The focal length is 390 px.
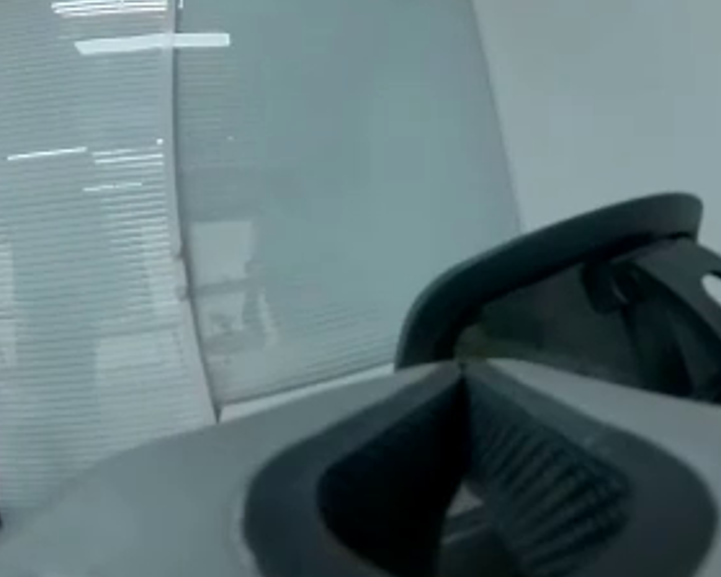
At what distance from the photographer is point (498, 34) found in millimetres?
1197

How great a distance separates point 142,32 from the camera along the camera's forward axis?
0.955 metres

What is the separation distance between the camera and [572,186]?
4.216ft

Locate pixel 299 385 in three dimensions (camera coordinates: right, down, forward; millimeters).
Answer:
(-174, 277, 1165)

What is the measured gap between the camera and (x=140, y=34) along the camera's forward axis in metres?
0.956

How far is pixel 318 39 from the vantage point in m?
1.079

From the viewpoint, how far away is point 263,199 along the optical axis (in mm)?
1094

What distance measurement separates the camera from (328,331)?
117.1 cm

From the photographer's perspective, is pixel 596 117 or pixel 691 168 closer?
pixel 691 168

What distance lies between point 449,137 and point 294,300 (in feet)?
2.361

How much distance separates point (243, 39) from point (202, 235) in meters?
0.597

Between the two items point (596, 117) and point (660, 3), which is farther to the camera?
point (596, 117)

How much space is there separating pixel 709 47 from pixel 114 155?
1.665m

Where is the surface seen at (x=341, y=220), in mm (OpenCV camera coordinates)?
(-60, -197, 1152)

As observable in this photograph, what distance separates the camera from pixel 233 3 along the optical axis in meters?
1.006

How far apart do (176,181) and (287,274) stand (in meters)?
0.398

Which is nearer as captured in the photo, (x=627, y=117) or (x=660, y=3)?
(x=660, y=3)

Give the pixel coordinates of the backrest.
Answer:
(624, 294)
